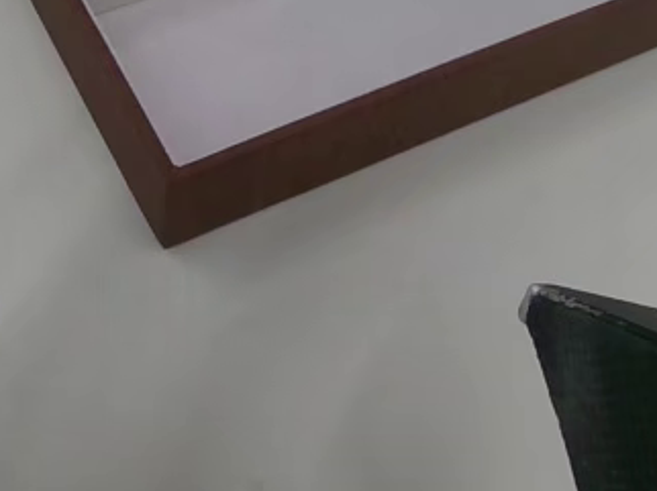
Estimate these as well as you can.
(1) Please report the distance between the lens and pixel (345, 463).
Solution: 0.159 m
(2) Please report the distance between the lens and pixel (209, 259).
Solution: 0.176 m
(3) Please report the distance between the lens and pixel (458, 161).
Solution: 0.204 m
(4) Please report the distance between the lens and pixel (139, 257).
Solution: 0.172 m
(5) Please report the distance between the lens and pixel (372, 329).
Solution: 0.176 m
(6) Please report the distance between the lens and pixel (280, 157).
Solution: 0.166 m
